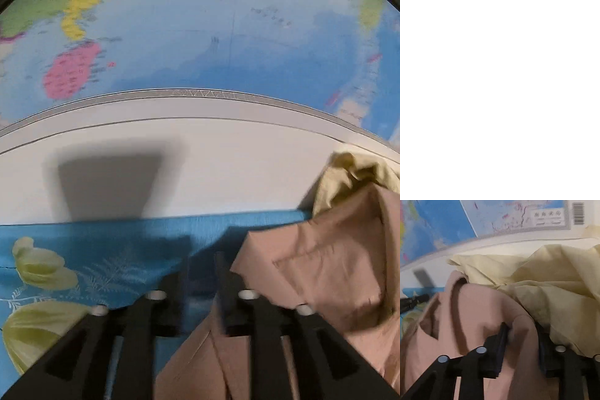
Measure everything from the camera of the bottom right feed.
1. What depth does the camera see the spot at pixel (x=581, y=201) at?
Depth: 8 centimetres.
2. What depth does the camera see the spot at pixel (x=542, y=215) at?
Depth: 11 centimetres.
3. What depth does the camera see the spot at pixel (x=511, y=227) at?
Depth: 13 centimetres.
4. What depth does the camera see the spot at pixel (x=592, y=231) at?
Depth: 10 centimetres.
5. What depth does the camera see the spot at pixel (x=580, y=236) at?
Depth: 11 centimetres.
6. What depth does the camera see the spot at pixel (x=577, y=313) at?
Depth: 8 centimetres.
